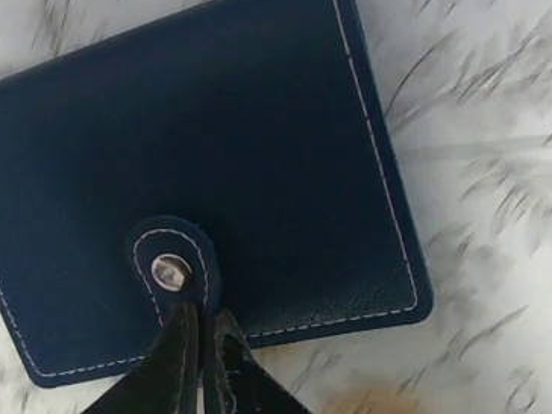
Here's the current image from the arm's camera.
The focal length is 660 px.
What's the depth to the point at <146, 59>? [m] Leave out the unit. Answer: 0.138
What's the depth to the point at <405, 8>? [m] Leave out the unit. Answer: 0.143
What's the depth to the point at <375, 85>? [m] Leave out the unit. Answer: 0.133
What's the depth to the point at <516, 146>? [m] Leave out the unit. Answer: 0.143
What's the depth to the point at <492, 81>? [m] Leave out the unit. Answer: 0.142
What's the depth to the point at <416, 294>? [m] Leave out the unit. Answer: 0.141
